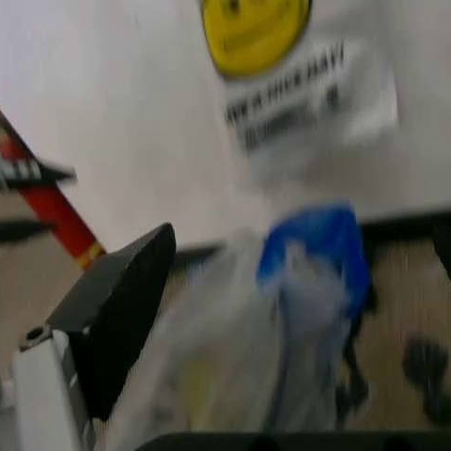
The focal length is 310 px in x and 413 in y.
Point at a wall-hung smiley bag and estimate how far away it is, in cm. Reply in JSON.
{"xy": [302, 68], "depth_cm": 42.9}
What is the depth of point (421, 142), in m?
0.455
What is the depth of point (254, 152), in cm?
46.3
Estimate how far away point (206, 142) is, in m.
0.595
